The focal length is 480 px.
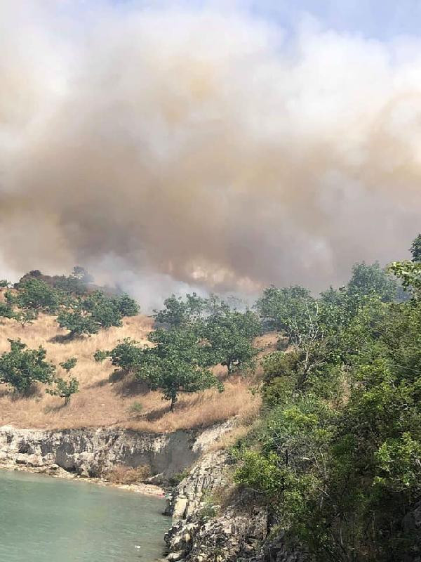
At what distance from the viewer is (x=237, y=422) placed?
67625 mm

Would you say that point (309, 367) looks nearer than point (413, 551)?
No

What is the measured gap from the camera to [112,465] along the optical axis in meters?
79.8

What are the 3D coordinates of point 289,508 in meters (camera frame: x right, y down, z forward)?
(3.34, 9.64, 20.27)

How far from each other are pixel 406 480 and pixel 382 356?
10847mm

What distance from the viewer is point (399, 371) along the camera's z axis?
21.5 meters

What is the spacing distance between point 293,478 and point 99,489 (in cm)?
5618

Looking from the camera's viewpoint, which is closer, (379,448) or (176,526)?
(379,448)

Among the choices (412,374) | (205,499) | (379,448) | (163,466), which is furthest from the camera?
(163,466)

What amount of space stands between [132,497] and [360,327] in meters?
42.9

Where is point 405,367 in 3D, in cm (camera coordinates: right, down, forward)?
(851, 377, 2084)

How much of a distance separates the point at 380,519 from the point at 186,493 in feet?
117

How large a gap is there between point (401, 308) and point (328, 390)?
7657 mm

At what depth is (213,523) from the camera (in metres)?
34.5

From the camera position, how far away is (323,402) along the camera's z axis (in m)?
30.2

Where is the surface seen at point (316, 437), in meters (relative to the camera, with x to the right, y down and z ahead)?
(4.72, 6.93, 21.25)

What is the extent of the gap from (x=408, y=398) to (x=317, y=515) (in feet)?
20.9

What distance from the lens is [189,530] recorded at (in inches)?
1442

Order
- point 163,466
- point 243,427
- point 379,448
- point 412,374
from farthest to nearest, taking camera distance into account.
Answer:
point 163,466, point 243,427, point 412,374, point 379,448

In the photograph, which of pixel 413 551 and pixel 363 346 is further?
pixel 363 346

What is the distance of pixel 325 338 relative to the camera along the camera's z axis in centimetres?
5634

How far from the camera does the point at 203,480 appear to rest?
165ft

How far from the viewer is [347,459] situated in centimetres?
1942
